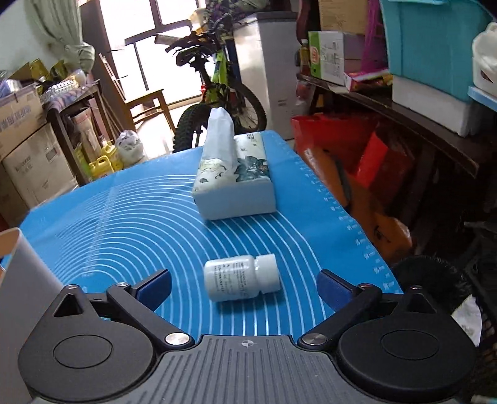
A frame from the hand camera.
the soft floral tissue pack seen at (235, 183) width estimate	0.086 m.
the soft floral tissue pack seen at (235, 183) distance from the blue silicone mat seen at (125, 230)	0.180 m.
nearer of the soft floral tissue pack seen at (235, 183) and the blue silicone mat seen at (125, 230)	The soft floral tissue pack.
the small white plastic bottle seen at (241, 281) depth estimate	0.180 m.
